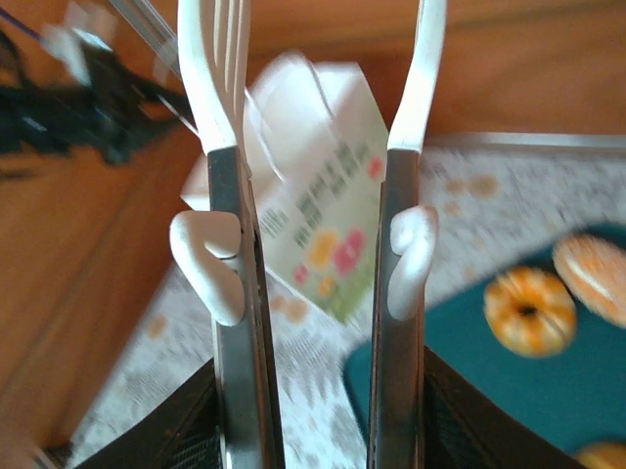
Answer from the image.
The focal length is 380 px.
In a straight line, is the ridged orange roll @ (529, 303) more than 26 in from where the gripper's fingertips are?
Nope.

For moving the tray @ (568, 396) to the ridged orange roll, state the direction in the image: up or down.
up

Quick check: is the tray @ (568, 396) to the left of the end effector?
Nope.

